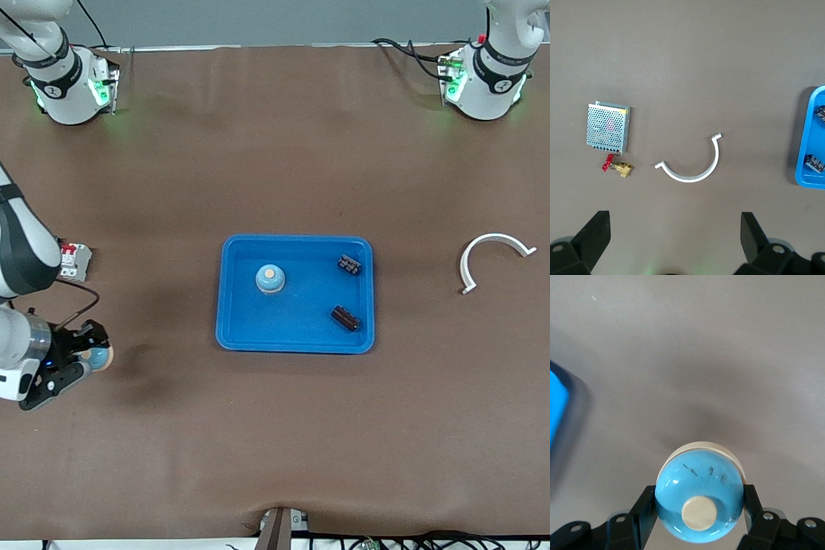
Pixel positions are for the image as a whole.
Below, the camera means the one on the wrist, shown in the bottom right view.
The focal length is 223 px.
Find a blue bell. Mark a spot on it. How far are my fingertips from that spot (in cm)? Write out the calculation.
Where the fingertips would meet: pixel (700, 494), depth: about 16.4 cm
Blue bell: pixel (700, 501), depth: about 12.2 cm
Forward = object depth - fingertip depth = 12.2 - 16.4 = -4.2 cm
Right of the fingertips: about 0.3 cm
Down from the fingertips: about -1.1 cm
Distance = sqrt(forward^2 + right^2 + down^2) = sqrt((-4.2)^2 + 0.3^2 + (-1.1)^2) = 4.4 cm
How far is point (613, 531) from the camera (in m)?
0.101
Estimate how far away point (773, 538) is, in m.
0.092
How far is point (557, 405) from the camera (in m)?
0.280
